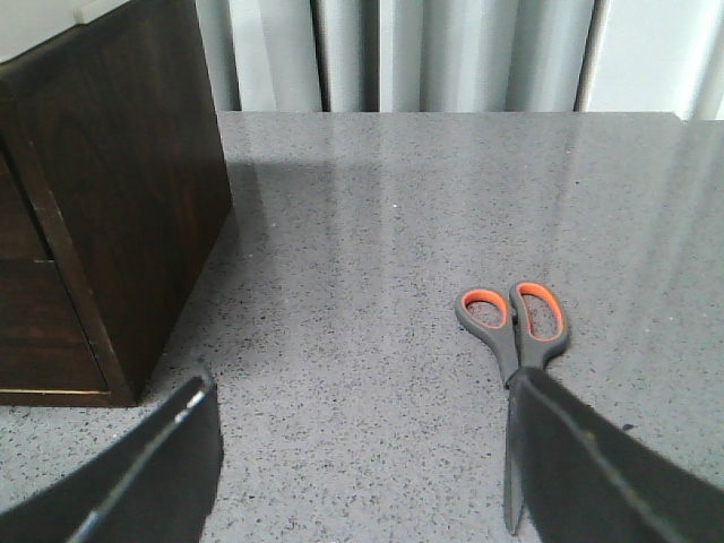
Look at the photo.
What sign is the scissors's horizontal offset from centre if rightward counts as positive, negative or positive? Positive.
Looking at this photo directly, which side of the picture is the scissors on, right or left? Right.
